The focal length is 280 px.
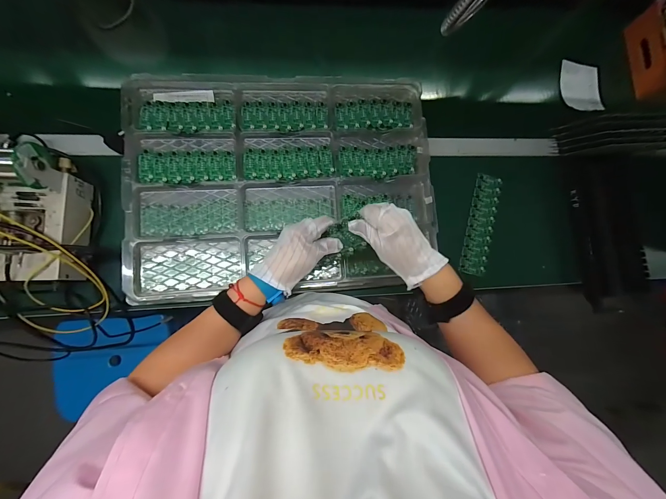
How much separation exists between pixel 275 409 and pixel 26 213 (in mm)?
561

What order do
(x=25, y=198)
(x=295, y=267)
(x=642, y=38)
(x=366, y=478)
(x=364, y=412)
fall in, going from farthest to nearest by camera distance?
1. (x=642, y=38)
2. (x=25, y=198)
3. (x=295, y=267)
4. (x=364, y=412)
5. (x=366, y=478)

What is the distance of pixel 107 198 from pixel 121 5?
1.645ft

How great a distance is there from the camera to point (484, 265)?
2.012ft

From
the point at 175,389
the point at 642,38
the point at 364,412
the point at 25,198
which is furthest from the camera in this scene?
the point at 642,38

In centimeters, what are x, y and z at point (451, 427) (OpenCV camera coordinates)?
(8.0, 12.0, 19.1)

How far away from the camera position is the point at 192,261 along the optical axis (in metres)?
0.50

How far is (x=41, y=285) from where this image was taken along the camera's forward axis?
46.6 centimetres

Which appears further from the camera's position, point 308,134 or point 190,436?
point 308,134

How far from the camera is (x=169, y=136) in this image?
1.678 feet

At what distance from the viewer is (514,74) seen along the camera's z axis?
93.0cm

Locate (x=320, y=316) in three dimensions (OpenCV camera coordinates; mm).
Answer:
(-15, 81, 346)

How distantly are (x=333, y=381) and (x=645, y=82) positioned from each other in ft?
3.54

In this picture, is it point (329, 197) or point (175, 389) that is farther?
point (329, 197)

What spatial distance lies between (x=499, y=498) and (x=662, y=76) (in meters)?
1.05

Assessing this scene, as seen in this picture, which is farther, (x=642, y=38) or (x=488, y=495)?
(x=642, y=38)

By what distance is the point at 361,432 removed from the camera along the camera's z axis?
0.603 ft

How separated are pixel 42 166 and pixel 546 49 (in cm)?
127.9

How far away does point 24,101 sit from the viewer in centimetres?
61.5

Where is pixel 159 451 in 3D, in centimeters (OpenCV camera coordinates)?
(-10.1, 11.8, 16.5)

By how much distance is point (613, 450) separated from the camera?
0.777 ft

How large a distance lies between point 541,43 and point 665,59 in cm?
29.9

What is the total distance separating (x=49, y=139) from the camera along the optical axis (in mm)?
527
